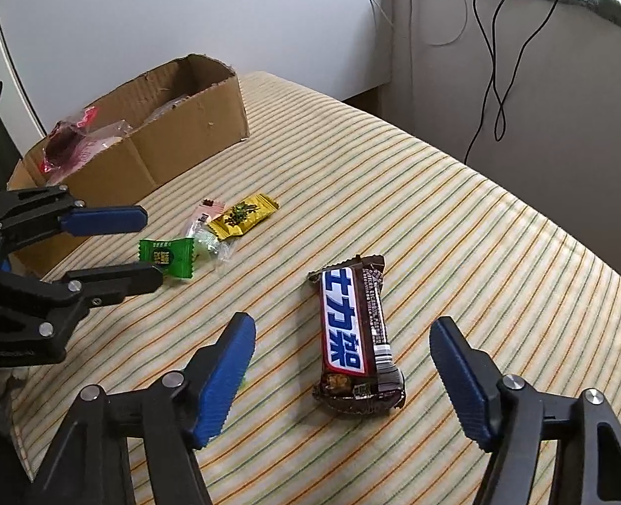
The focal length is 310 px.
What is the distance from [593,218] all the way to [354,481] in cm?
52.8

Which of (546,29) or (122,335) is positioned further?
(546,29)

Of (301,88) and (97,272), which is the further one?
(301,88)

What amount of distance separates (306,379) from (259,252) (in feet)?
0.275

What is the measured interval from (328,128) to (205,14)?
0.831 feet

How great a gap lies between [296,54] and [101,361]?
1.568ft

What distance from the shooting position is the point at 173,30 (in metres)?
0.281

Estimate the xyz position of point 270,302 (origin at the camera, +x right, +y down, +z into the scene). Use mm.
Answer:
(-23, 28, 167)

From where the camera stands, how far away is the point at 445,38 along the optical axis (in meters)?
0.401

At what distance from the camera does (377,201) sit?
199 mm

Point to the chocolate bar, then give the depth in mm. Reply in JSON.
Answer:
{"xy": [355, 332], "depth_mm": 132}

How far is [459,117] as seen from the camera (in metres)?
0.486

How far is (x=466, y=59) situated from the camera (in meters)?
0.397

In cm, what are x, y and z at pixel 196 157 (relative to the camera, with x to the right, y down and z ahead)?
(-10.1, -8.2, 24.6)

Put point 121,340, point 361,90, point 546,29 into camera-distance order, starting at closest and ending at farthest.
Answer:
point 121,340 → point 546,29 → point 361,90

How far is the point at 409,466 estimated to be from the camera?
0.354 feet

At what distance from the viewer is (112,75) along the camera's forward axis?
0.270 metres

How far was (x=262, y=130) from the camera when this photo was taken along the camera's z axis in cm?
27.1
